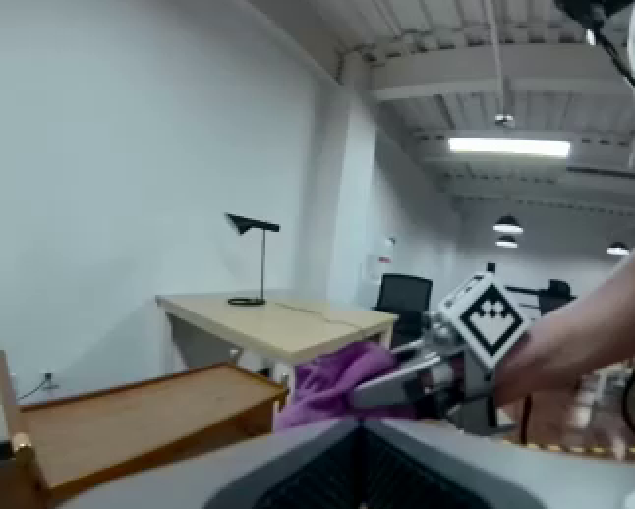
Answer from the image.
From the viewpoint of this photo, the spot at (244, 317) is 122.2 centimeters away.
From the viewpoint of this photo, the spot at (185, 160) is 146.0 centimeters away.
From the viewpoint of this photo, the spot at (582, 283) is 382.6 centimeters away.
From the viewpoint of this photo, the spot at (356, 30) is 198.4 centimeters away.
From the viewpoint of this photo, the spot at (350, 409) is 24.3 centimeters away.
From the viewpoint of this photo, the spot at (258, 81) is 174.0 centimeters away.
